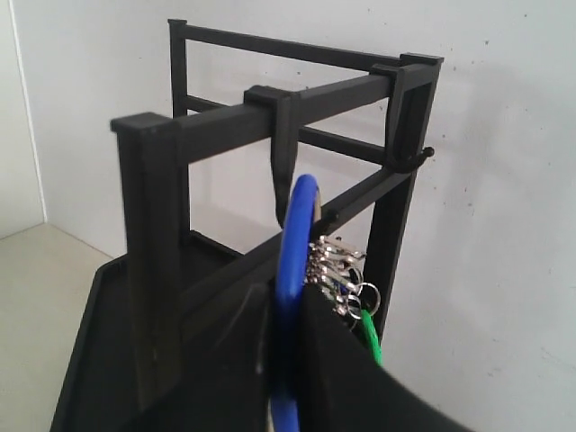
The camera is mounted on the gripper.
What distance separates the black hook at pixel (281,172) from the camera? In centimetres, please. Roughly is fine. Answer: 15 cm.
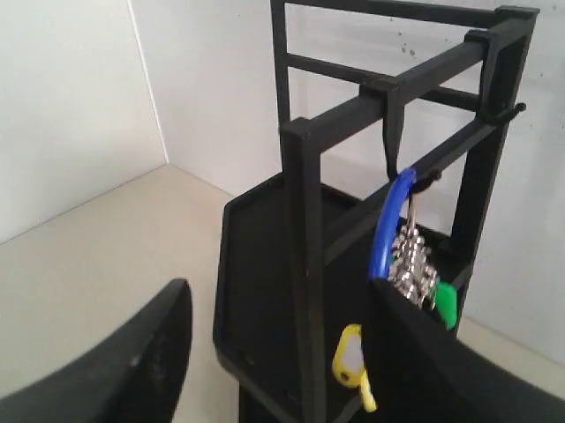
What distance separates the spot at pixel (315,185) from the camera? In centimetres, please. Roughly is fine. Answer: 16 cm.
